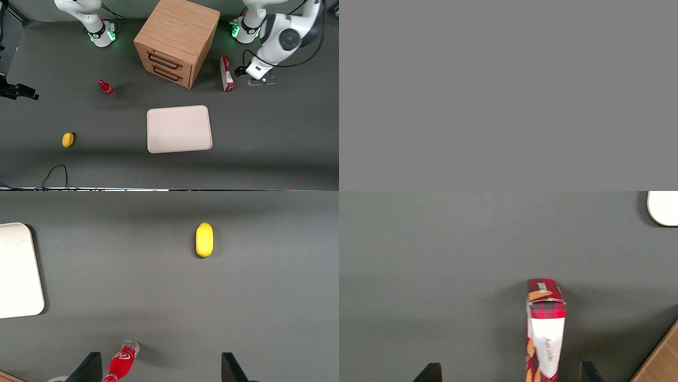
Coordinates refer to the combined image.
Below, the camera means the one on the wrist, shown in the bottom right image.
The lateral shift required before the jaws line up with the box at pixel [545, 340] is 33 millimeters to the right.
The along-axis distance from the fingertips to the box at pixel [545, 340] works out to 105 millimeters.
